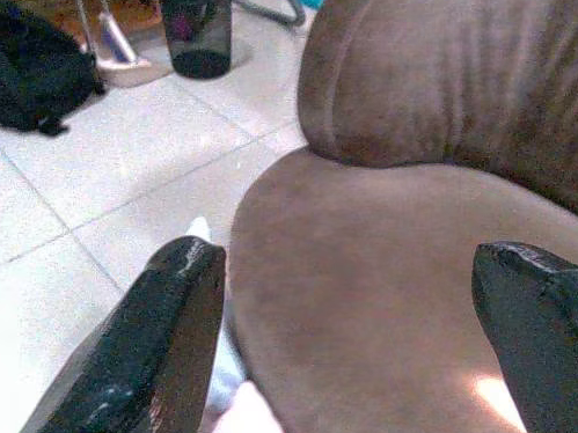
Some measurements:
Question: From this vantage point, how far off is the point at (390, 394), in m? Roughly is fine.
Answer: From the viewpoint of this photo, the point at (390, 394) is 0.43 m away.

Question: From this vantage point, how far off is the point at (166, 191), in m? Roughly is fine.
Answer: From the viewpoint of this photo, the point at (166, 191) is 1.20 m away.

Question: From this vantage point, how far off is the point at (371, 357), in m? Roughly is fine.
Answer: From the viewpoint of this photo, the point at (371, 357) is 0.45 m away.

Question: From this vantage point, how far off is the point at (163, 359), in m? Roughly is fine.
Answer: From the viewpoint of this photo, the point at (163, 359) is 0.06 m away.

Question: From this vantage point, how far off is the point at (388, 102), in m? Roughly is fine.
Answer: From the viewpoint of this photo, the point at (388, 102) is 0.64 m away.

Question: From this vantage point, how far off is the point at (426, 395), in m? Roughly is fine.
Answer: From the viewpoint of this photo, the point at (426, 395) is 0.43 m away.

